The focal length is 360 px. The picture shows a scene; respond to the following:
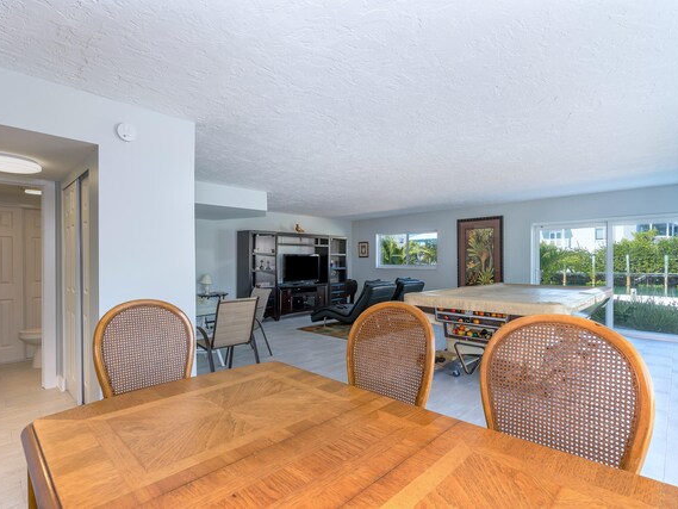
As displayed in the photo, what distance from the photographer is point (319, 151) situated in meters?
3.50

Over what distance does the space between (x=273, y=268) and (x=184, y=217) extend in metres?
4.98

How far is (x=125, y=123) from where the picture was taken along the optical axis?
2.32 m

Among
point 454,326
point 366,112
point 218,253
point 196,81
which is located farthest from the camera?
point 218,253

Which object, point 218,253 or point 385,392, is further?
point 218,253

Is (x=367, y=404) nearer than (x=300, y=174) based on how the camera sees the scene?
Yes

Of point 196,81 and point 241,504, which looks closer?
point 241,504

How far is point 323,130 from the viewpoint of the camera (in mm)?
2912

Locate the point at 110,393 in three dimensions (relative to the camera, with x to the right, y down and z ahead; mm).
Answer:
(-917, 558, 1436)

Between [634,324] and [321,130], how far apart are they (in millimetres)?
5657

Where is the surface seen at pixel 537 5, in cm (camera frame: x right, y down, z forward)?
(80, -100, 147)

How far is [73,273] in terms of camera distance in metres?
2.92

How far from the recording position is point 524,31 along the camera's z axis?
164 cm

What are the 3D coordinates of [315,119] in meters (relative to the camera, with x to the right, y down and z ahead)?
(-0.18, -1.00, 2.69)

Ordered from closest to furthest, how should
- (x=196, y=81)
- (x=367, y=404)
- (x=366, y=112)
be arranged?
(x=367, y=404) → (x=196, y=81) → (x=366, y=112)

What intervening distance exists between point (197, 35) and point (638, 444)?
2.13m

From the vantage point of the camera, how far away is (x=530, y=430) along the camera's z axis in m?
1.09

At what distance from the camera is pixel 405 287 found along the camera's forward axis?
6014mm

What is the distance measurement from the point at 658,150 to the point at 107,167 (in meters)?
4.62

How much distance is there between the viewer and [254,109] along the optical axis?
8.17ft

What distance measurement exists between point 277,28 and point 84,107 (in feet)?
4.59

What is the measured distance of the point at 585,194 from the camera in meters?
5.79

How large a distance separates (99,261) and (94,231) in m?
0.22
